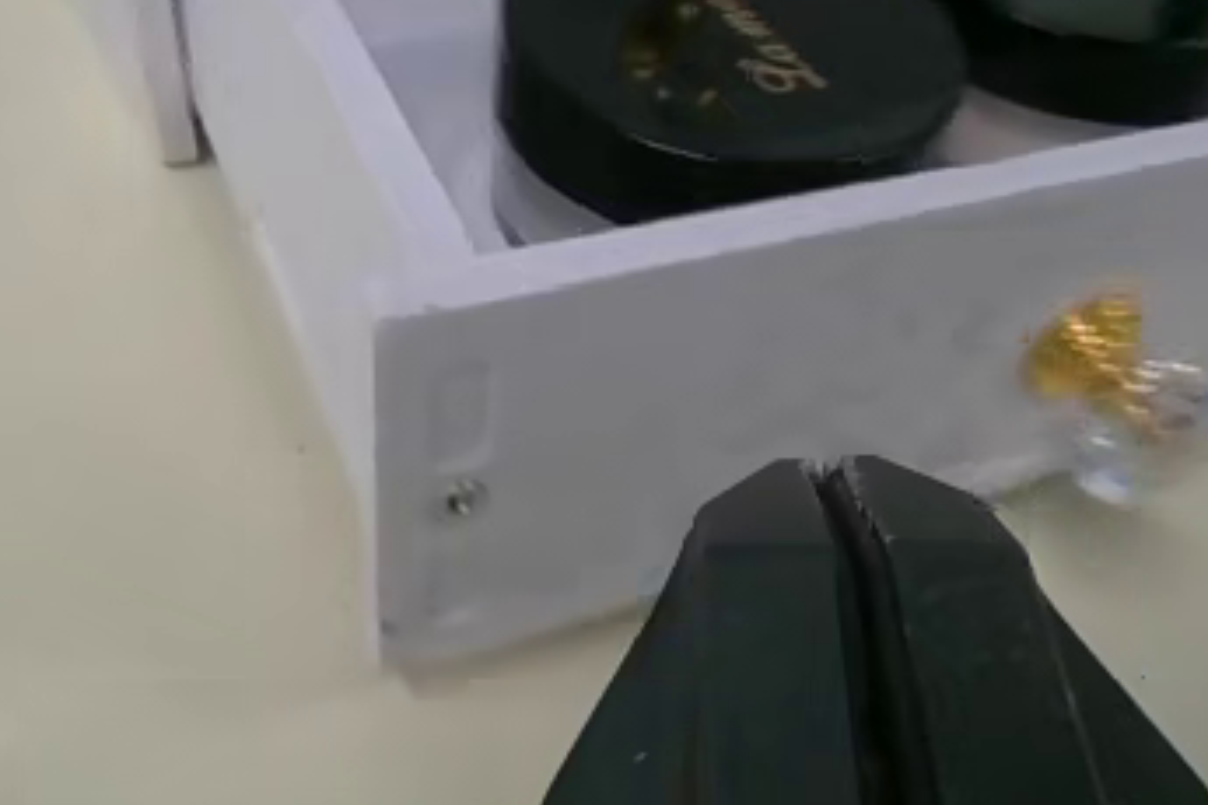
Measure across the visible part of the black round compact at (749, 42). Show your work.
Physical size ≈ 5.2 cm
Edges: (499, 88), (933, 9)
Apparent size = √((933 - 499)² + (88 - 9)²) = 441 px
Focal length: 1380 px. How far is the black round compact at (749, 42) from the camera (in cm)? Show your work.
Distance = focal length × physical size / apparent size = 1380 × 5.2 / 441 = 16.3 cm
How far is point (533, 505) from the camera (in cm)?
13.1
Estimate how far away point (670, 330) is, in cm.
12.2
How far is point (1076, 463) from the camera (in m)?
0.165
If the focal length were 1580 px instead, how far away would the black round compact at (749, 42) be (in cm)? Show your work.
Distance = focal length × physical size / apparent size = 1580 × 5.2 / 441 = 18.6 cm
